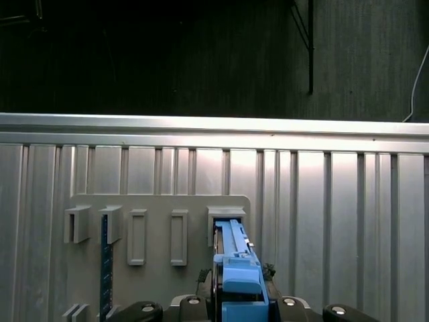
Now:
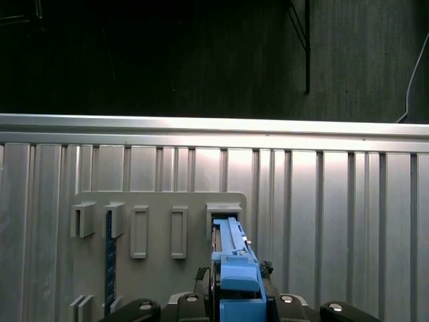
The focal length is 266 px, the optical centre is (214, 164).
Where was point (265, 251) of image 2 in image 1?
[270, 257]
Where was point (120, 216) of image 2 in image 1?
[116, 220]
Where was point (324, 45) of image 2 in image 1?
[327, 45]
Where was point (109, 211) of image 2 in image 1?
[105, 215]
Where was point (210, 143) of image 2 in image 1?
[212, 143]
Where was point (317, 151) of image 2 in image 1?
[325, 152]
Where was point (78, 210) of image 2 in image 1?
[72, 215]
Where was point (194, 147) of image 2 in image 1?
[195, 148]
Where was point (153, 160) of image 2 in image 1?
[151, 161]
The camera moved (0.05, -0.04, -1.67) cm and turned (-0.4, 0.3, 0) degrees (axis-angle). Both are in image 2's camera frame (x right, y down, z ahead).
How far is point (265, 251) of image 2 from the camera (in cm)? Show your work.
Match in image 1: (270, 257)
Lens distortion: small
Without the rotation = (270, 257) rotated by (0.4, -0.3, 0) degrees = (268, 255)
Parallax in y = 255 - 251 = 4 px, too small to triangulate
Depth ≈ 32.2 cm
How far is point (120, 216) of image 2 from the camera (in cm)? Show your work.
Match in image 1: (116, 220)
Lens distortion: small
Without the rotation = (116, 220) rotated by (0.4, -0.3, 0) degrees = (115, 218)
Parallax in x = 115 - 120 = -5 px, too small to triangulate
Depth ≈ 30.5 cm
